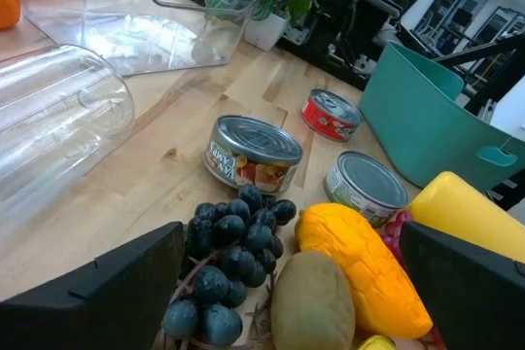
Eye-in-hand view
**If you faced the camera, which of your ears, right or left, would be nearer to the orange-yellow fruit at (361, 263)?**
left

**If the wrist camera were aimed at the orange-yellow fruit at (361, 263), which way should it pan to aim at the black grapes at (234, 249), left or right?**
left

